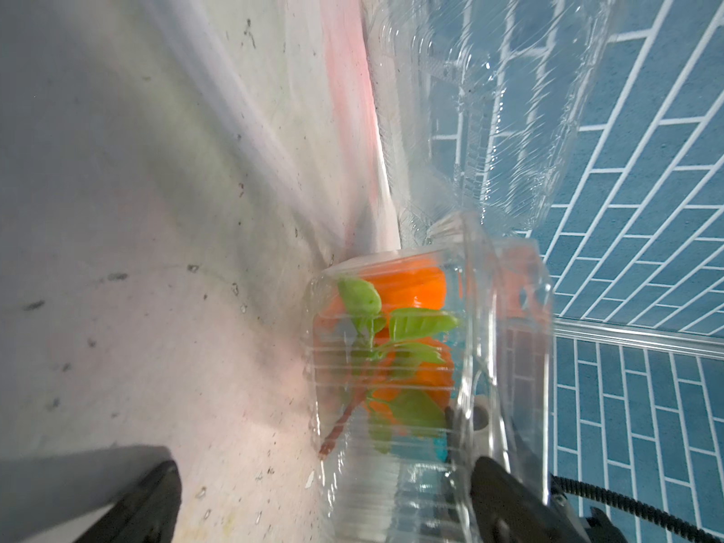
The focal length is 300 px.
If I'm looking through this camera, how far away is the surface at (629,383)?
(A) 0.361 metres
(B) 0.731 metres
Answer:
B
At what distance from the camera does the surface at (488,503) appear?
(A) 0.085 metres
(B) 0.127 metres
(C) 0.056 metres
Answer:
A
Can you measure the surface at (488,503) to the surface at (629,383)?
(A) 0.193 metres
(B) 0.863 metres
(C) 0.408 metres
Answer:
B
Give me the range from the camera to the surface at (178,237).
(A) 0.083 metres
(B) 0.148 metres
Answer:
A
